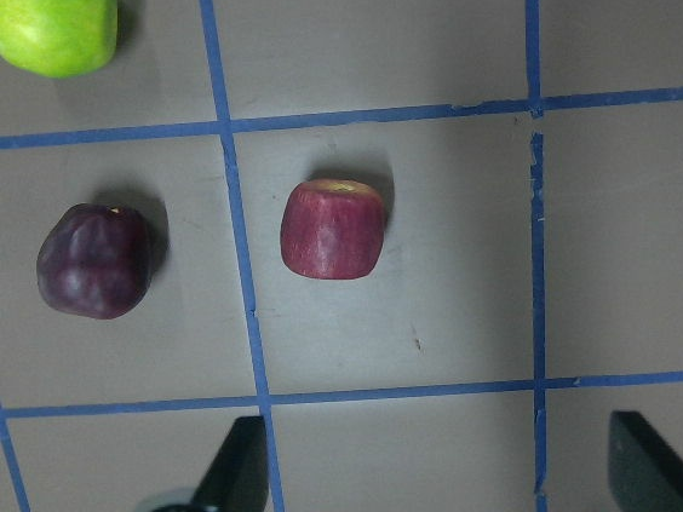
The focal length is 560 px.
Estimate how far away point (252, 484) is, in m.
0.133
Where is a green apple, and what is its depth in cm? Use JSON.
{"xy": [59, 13], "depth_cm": 35.4}
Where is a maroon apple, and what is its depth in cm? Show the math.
Location: (96, 262)
Edges: (95, 205), (95, 318)
Apparent size = 318 − 205 = 113 px
True size ≈ 8.4 cm
Depth = focal length × true size / apparent size = 560 × 8.4 / 113 = 41.6 cm
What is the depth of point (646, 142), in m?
0.433
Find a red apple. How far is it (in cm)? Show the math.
Location: (333, 230)
Edges: (281, 226), (385, 232)
Apparent size = √((385 − 281)² + (232 − 226)²) = 104 px
True size ≈ 7.4 cm
Depth = focal length × true size / apparent size = 560 × 7.4 / 104 = 39.8 cm
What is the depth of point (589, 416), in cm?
49.4
